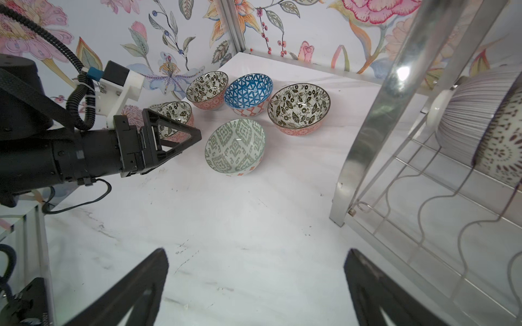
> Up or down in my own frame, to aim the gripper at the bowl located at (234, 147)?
down
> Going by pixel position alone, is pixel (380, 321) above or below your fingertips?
below
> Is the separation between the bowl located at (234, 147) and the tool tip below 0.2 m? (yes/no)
no
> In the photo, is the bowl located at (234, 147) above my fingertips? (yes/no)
yes
